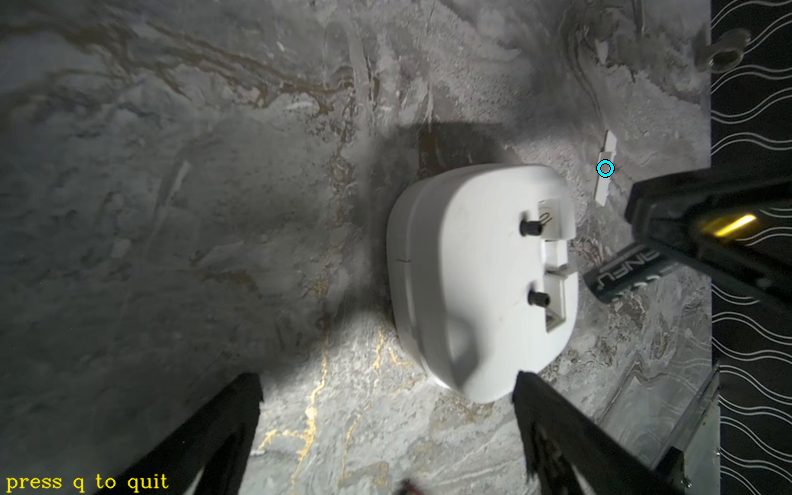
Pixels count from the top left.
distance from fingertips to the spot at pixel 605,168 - 237 millimeters
